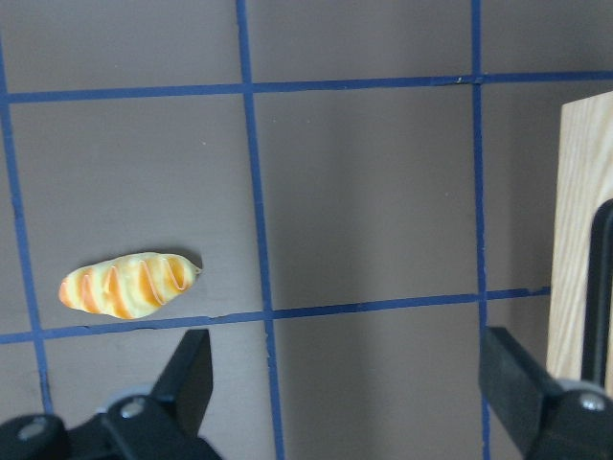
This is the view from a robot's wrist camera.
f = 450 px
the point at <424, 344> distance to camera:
50 cm
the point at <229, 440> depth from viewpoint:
49 cm
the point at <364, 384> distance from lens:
50 cm
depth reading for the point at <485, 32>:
46 cm
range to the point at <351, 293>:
48 cm
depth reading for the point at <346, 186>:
47 cm
